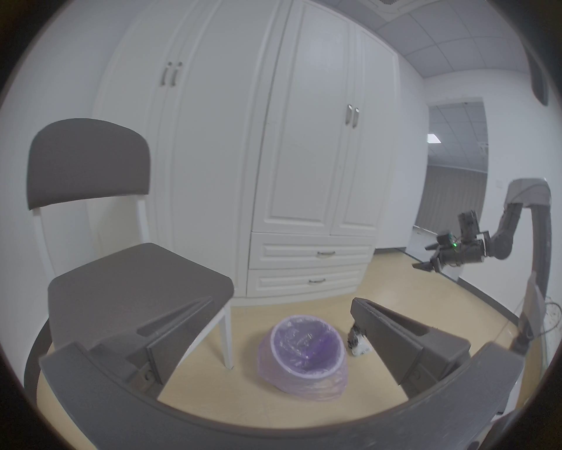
The camera's distance to the spot at (215, 268) comes out to 64.8 centimetres.
The camera's distance to the spot at (221, 176) comes out to 53.7 centimetres.
The camera's distance to the spot at (330, 284) comes out to 88.7 centimetres.
The camera's distance to the spot at (341, 105) comes out to 56.3 centimetres.
